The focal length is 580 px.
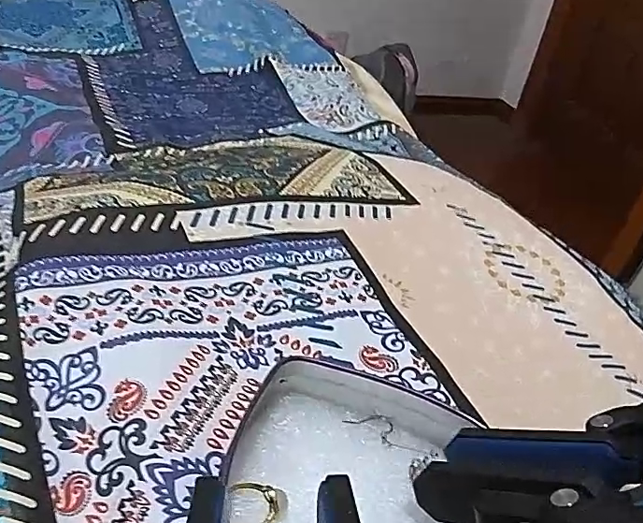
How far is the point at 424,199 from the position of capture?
376mm

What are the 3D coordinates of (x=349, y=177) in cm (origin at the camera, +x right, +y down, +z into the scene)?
(1.8, -5.5, 37.0)

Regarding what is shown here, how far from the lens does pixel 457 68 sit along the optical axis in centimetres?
204.0

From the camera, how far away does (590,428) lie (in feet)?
0.464

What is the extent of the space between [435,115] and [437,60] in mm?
216

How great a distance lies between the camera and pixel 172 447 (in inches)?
7.02

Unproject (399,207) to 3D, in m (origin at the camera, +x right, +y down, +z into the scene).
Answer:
(0.049, -0.035, 0.359)

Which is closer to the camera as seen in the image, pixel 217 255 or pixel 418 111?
pixel 217 255

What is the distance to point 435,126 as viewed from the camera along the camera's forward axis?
2021 millimetres

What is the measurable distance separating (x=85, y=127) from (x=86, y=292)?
0.892 feet

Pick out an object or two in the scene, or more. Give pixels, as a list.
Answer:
- gold ring (251, 508)

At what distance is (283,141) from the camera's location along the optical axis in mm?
469

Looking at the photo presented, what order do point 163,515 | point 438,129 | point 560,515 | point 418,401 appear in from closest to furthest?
1. point 560,515
2. point 163,515
3. point 418,401
4. point 438,129

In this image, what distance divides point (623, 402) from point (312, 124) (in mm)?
378

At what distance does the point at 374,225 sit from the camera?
1.081 feet

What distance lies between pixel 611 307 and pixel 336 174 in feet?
0.635

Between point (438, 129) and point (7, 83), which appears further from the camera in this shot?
point (438, 129)

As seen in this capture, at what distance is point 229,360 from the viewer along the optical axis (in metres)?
0.222
